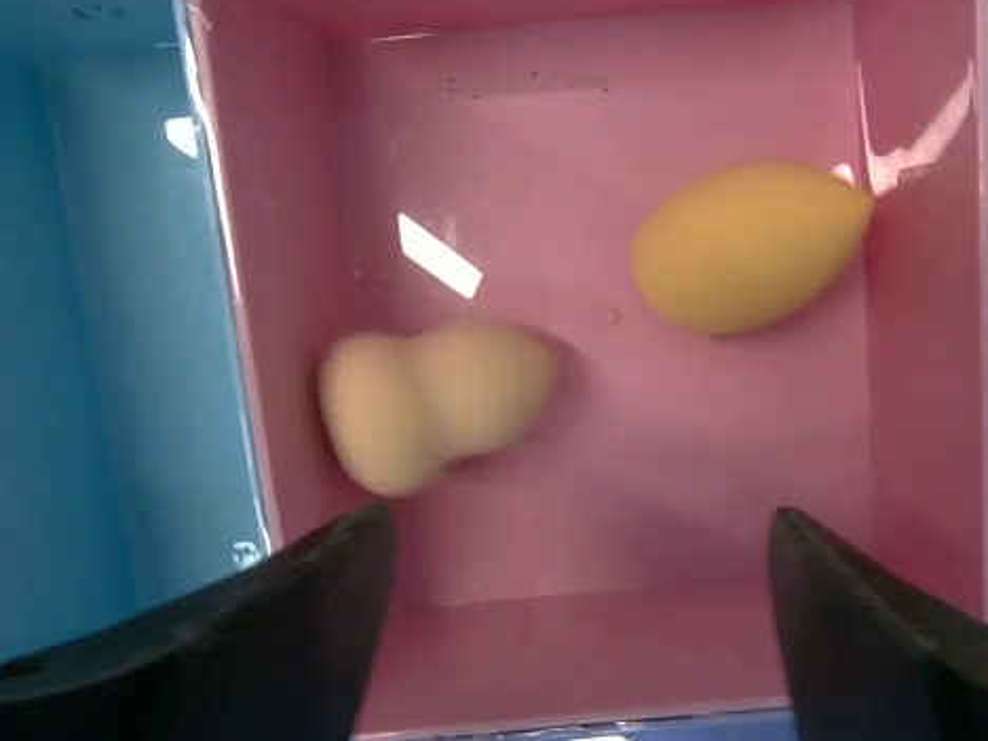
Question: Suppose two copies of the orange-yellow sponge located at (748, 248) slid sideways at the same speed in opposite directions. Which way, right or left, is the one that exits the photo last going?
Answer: left

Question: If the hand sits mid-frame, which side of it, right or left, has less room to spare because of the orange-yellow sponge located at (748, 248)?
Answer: right

